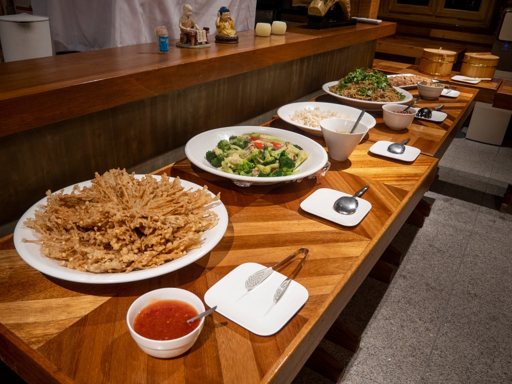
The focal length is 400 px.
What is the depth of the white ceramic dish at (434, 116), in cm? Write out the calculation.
Endpoints: (414, 115), (445, 119)
Physical size ≈ 18.1 cm
Size in the image = sqrt((445 - 414)^2 + (119 - 115)^2) = 31 px
Distance from the camera = focal length * physical size / size in the image = 400 * 18.1 / 31 = 233.5 cm
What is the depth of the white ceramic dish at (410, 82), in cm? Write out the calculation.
Endpoints: (389, 82), (439, 80)
Physical size ≈ 37.1 cm
Size in the image = sqrt((439 - 389)^2 + (82 - 80)^2) = 50 px
Distance from the camera = focal length * physical size / size in the image = 400 * 37.1 / 50 = 296.8 cm
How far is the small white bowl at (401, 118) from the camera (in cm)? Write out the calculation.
Endpoints: (382, 112), (416, 112)
Physical size ≈ 18.2 cm
Size in the image = 416 - 382 = 34 px
Distance from the camera = focal length * physical size / size in the image = 400 * 18.2 / 34 = 214.1 cm
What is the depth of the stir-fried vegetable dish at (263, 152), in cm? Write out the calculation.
Endpoints: (208, 150), (305, 160)
Physical size ≈ 37.1 cm
Size in the image = sqrt((305 - 208)^2 + (160 - 150)^2) = 98 px
Distance from the camera = focal length * physical size / size in the image = 400 * 37.1 / 98 = 151.4 cm
